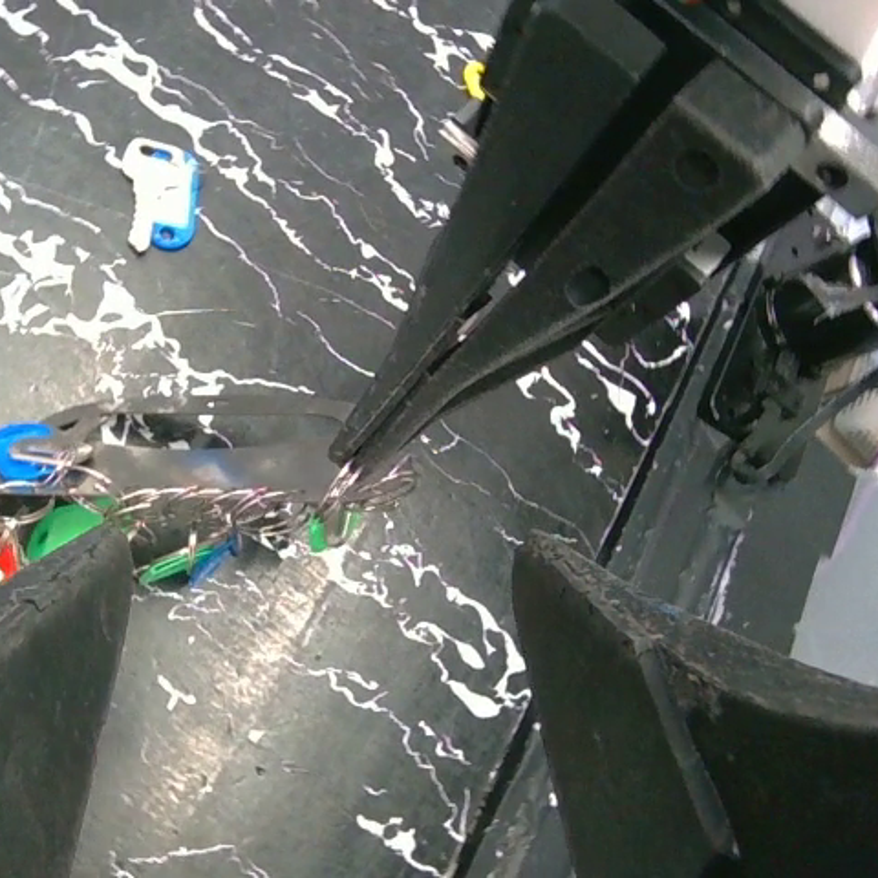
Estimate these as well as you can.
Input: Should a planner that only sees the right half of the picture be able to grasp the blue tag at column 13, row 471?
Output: no
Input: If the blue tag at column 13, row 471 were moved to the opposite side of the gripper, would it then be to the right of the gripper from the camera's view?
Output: yes
